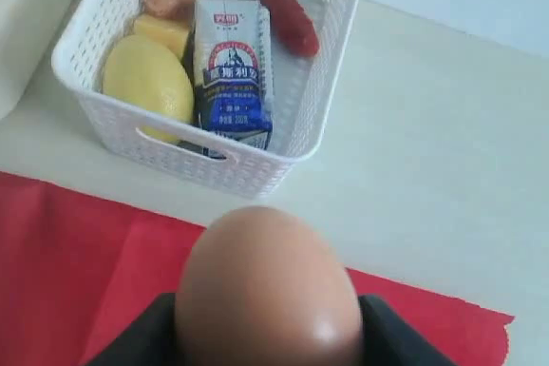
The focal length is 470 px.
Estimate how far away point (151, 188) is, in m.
0.321
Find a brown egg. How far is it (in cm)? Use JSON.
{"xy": [268, 326], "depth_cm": 8.9}
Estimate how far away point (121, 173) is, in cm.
32.0
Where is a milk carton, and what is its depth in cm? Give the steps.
Position in the image: (234, 72)
Endpoints: (193, 76), (271, 72)
Size in the image = sqrt((271 - 193)^2 + (76 - 72)^2) = 78 px
Real size: about 5.2 cm
Distance from the camera = focal length * real size / size in the image = 470 * 5.2 / 78 = 31.3 cm
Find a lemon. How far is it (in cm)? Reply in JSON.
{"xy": [146, 76], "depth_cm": 28.4}
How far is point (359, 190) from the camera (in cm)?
34.6
